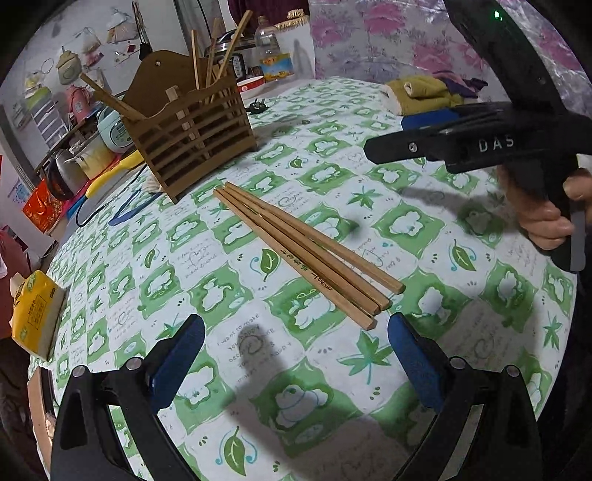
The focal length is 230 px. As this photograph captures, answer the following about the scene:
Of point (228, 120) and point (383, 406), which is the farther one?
point (228, 120)

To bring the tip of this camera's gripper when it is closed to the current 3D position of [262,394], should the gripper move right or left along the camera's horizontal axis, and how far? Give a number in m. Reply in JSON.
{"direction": "left", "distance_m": 0.019}

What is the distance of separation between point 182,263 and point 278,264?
89 millimetres

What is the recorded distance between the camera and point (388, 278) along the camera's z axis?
0.131 meters

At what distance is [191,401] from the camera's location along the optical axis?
0.106 meters

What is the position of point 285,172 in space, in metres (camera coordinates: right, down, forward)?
(-0.013, -0.085, 0.234)

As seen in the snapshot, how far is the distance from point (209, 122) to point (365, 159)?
188 mm

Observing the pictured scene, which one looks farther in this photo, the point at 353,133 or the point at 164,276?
the point at 353,133

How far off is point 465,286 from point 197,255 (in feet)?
0.678

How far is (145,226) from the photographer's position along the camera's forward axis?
23.7 cm

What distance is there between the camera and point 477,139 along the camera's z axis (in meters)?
0.072

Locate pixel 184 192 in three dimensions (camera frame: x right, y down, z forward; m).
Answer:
(-0.148, -0.079, 0.266)

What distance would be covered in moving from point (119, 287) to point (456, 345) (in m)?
0.287

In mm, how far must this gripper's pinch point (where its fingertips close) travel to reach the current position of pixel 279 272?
35

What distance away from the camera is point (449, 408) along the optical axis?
4.3 centimetres

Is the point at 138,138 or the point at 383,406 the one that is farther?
the point at 138,138

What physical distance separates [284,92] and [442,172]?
483mm

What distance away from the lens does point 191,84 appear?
22.3cm

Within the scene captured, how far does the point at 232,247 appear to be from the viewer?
0.593 feet

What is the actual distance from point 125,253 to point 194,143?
0.157 meters

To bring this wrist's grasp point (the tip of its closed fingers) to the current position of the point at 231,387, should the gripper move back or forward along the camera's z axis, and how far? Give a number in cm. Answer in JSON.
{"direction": "back", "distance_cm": 2.0}

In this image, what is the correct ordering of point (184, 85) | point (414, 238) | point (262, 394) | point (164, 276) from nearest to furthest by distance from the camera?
1. point (262, 394)
2. point (414, 238)
3. point (164, 276)
4. point (184, 85)

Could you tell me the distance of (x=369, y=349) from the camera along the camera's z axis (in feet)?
0.361

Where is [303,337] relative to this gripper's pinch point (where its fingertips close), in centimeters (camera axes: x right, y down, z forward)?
(0.4, 1.4, -0.8)

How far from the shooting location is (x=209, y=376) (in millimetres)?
117

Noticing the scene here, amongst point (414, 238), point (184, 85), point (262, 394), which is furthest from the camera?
point (184, 85)

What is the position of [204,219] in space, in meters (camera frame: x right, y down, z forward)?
(-0.093, -0.032, 0.214)
